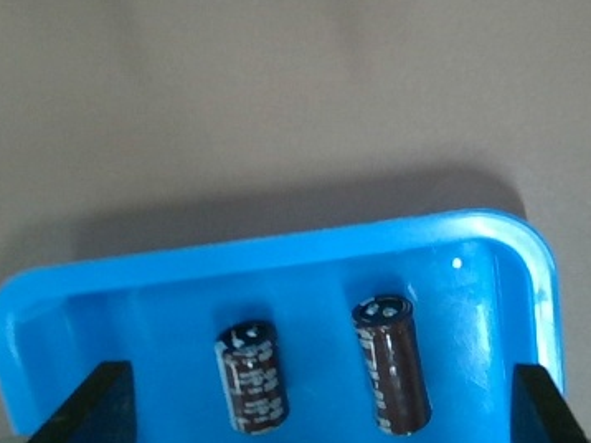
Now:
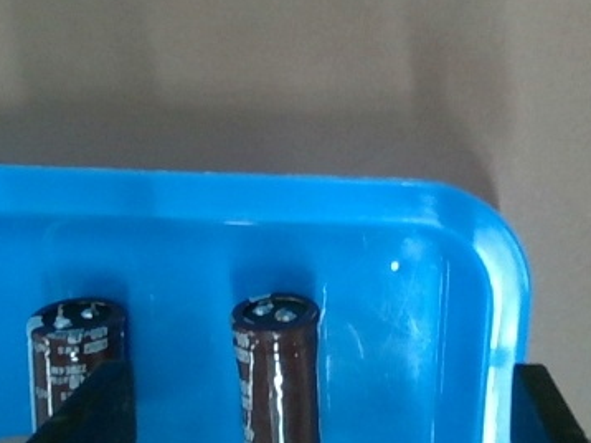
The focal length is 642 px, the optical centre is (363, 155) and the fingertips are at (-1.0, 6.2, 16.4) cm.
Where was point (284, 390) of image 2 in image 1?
[397, 363]
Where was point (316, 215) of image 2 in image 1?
[398, 244]
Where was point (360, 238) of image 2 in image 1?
[430, 250]
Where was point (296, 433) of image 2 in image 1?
[410, 390]
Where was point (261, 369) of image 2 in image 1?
[380, 351]
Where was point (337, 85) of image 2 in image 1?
[394, 150]
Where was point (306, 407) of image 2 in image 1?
[413, 372]
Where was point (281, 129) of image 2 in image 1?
[361, 190]
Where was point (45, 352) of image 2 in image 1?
[231, 365]
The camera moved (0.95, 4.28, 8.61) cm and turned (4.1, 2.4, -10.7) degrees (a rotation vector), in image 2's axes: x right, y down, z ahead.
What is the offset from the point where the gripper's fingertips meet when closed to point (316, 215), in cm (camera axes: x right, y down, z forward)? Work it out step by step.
Same point in image 1: (398, 244)
Lens distortion: small
With the camera's turn undone = (398, 244) rotated by (-4.1, -2.4, 10.7) degrees = (350, 294)
Shift in y = 294 − 215 = 79 px
Pixels from centre = 294 − 155 = 139 px
Depth = (focal length × move down − pixels from centre × move ahead) ÷ shift = (642 × 4.28 − 139 × 8.61) ÷ 79 = (2747.76 − 1196.79) ÷ 79 = 1550.97 ÷ 79 = 19.6 cm
Right of the camera = (x − centre x) × depth ÷ focal length = (316 − 363) × 19.6 ÷ 642 = -1.4 cm
Down from the camera = (y − centre y) × depth ÷ focal length = (215 − 155) × 19.6 ÷ 642 = 1.8 cm
Offset = (right, down, depth) − fingertips = (-1.4, 1.8, 19.6) − (-1.0, 6.2, 16.4) = (-0.4, -4.4, 3.2) cm
Would the fingertips close on that exact spot? no
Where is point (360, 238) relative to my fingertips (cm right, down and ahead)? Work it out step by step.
Same point in image 1: (430, 250)
Lens distortion: small
With the camera's turn undone = (430, 250) rotated by (-4.1, -2.4, 10.7) degrees = (381, 305)
Shift in y = 305 − 238 = 67 px
Pixels from centre = 305 − 155 = 150 px
Depth = (focal length × move down − pixels from centre × move ahead) ÷ shift = (642 × 4.28 − 150 × 8.61) ÷ 67 = (2747.76 − 1291.5) ÷ 67 = 1456.26 ÷ 67 = 21.7 cm
Right of the camera = (x − centre x) × depth ÷ focal length = (360 − 363) × 21.7 ÷ 642 = -0.1 cm
Down from the camera = (y − centre y) × depth ÷ focal length = (238 − 155) × 21.7 ÷ 642 = 2.8 cm
Offset = (right, down, depth) − fingertips = (-0.1, 2.8, 21.7) − (-1.0, 6.2, 16.4) = (0.9, -3.4, 5.3) cm
Would the fingertips close on that exact spot? no
